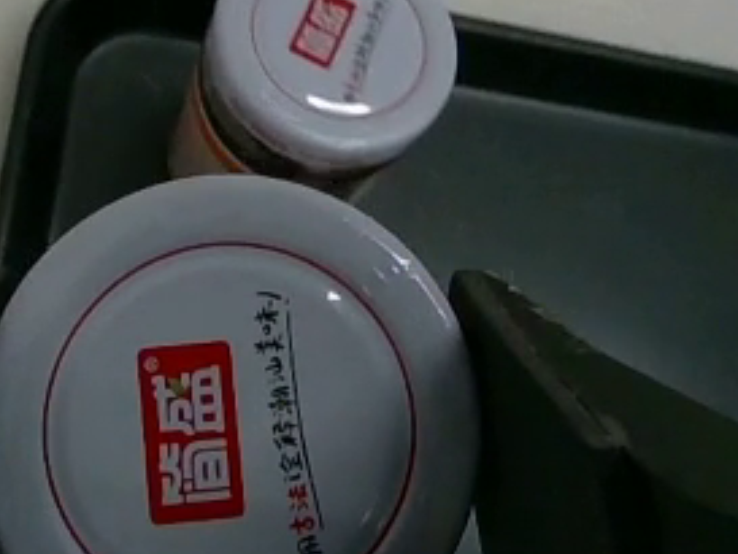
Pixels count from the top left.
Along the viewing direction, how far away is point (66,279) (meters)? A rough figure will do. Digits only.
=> 0.12
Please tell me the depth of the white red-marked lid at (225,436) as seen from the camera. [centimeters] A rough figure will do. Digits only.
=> 12
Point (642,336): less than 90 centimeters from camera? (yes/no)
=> Yes
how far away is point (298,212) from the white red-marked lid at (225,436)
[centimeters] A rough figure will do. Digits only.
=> 3
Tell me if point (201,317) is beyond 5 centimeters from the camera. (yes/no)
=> Yes
